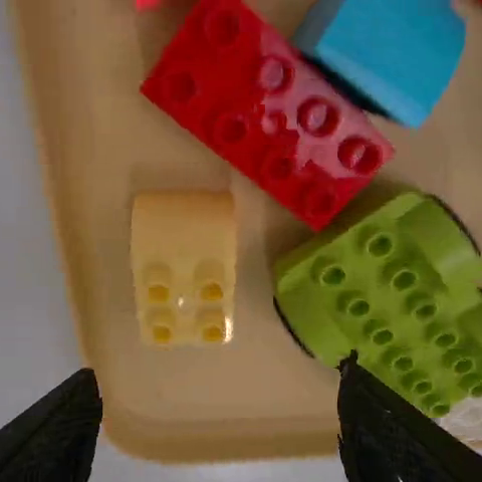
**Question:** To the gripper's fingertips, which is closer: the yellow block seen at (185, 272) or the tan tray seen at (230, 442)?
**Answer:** yellow block

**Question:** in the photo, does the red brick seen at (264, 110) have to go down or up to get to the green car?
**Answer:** down

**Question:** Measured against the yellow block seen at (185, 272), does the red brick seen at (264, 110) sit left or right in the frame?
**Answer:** right

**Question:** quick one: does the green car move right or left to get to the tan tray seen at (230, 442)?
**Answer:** left

